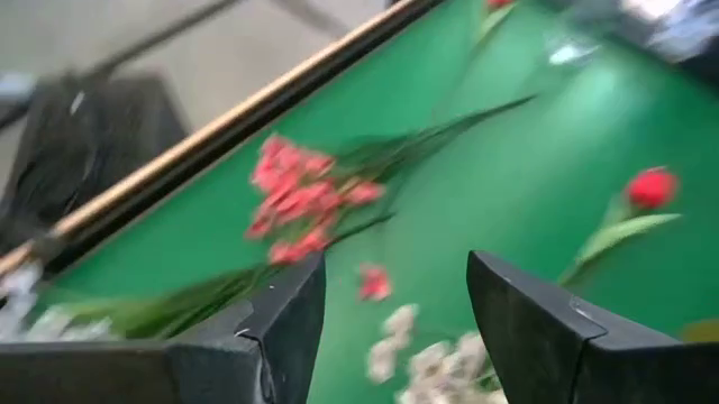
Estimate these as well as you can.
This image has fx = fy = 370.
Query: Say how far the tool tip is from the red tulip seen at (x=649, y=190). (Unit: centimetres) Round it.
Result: roughly 40 cm
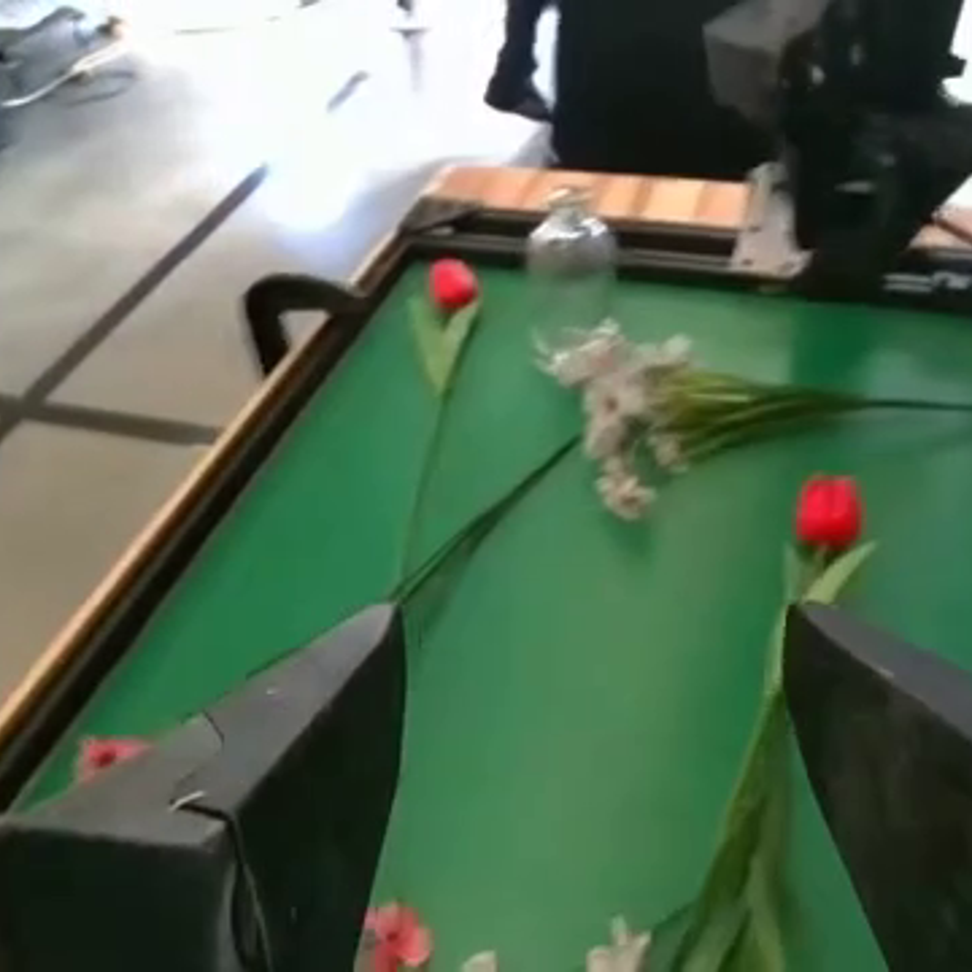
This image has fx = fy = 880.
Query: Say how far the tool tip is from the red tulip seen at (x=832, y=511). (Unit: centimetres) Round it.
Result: roughly 42 cm
